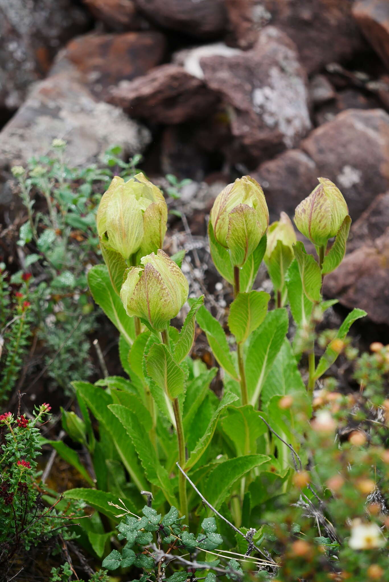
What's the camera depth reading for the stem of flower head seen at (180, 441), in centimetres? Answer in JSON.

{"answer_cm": 72.5}

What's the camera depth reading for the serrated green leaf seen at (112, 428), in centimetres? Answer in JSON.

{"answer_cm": 80.8}

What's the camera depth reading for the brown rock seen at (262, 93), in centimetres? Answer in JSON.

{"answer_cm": 125.2}

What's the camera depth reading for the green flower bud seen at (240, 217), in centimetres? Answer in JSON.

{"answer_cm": 69.8}

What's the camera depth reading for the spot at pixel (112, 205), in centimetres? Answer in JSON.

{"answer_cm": 71.1}

